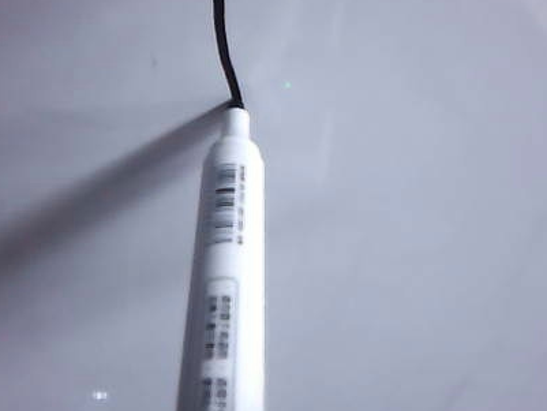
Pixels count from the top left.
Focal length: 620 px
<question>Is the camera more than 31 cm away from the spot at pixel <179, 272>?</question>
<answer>no</answer>
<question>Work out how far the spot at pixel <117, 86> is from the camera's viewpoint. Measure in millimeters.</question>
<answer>Approximately 170 mm.</answer>
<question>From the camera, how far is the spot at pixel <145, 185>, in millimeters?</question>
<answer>That's 190 mm.</answer>
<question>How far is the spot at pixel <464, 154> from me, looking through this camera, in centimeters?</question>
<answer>Maybe 18 cm.</answer>
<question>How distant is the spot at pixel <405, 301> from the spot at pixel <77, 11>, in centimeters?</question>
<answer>Estimated: 14 cm.</answer>
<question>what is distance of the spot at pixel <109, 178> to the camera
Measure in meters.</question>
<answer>Depth: 0.19 m.</answer>
